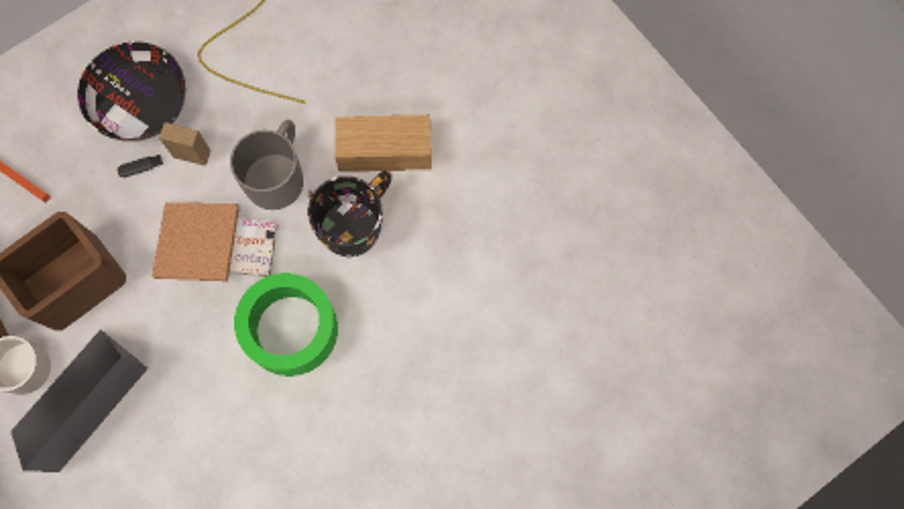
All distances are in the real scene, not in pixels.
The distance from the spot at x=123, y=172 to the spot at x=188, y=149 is 94 mm.
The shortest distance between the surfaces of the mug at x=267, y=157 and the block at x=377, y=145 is 41 mm.
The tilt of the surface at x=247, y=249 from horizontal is 0 degrees.
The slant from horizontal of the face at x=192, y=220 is 11 degrees.
